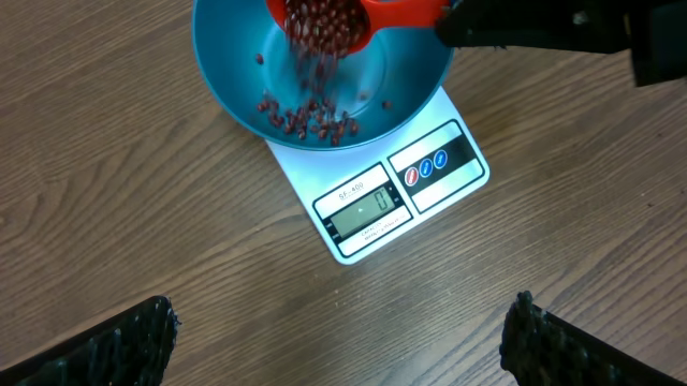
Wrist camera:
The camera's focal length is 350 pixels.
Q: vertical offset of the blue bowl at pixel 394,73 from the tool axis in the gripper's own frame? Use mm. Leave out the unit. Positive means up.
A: 36
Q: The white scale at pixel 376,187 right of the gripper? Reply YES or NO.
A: YES
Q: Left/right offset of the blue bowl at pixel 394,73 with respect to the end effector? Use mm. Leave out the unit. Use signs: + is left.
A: -40
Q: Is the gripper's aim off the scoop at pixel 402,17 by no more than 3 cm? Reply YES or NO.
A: NO
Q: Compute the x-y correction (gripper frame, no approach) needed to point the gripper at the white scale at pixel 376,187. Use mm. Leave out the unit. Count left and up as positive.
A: -26, -51
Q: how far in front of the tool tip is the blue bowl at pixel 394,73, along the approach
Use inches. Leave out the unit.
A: 8.7
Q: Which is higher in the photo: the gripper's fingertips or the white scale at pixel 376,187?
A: the white scale at pixel 376,187
